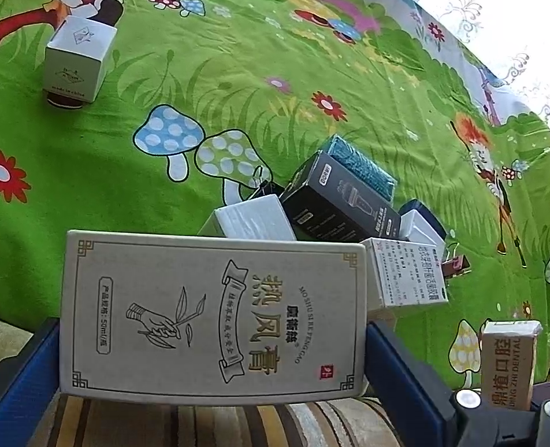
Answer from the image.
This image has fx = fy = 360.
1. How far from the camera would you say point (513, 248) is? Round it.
45 cm
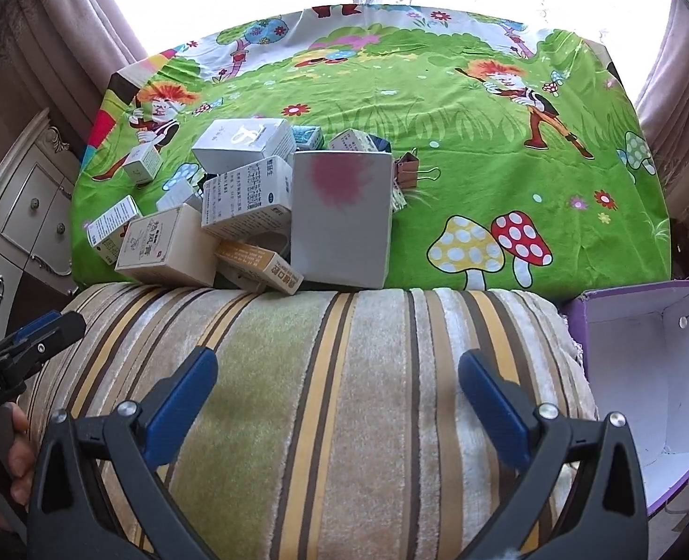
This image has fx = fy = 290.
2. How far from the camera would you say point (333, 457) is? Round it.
9 cm
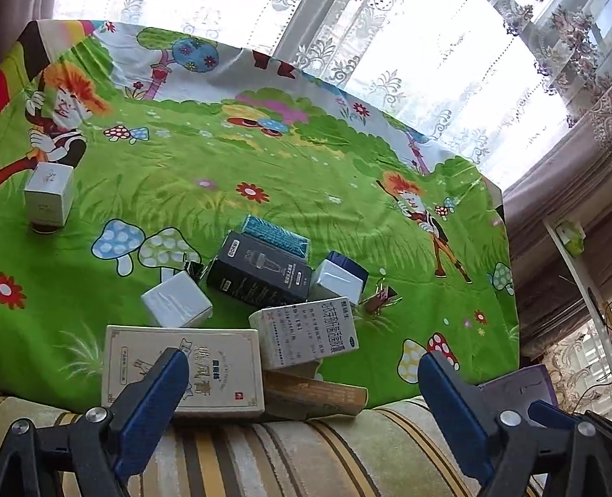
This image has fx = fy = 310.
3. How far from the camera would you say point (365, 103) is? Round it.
68 cm
